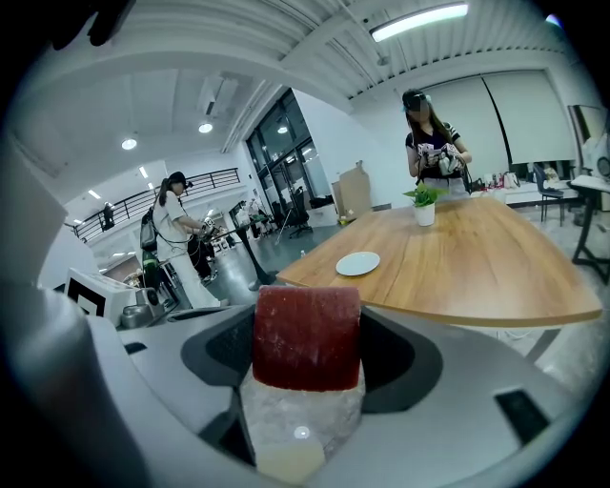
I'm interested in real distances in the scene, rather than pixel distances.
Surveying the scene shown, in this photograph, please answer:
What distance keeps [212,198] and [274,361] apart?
7.299 m

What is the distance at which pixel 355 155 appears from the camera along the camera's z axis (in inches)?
116.43

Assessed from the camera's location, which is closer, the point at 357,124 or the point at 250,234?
the point at 357,124

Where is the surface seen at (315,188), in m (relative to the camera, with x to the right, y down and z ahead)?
(0.244, -1.701, 4.445)

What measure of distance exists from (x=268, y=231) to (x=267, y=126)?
13.909 ft

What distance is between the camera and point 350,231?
915 millimetres

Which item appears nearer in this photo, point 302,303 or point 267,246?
point 302,303

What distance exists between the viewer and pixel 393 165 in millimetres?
2527

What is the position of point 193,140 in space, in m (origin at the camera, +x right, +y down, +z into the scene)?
(-4.683, -4.137, 4.259)

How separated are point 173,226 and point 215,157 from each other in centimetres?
669.8

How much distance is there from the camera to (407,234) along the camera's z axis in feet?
1.845

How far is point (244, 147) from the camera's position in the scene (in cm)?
547.4

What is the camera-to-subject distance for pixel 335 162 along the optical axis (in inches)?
131.50

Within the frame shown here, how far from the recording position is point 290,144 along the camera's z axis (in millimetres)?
4270

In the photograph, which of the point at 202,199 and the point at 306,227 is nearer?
the point at 306,227

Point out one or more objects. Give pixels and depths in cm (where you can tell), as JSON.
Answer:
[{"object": "small potted plant", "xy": [421, 204], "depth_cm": 53.9}, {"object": "plate", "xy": [357, 262], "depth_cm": 50.7}, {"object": "table", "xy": [457, 257]}]

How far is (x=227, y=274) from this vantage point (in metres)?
2.767

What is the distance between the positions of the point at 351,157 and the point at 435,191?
3119mm
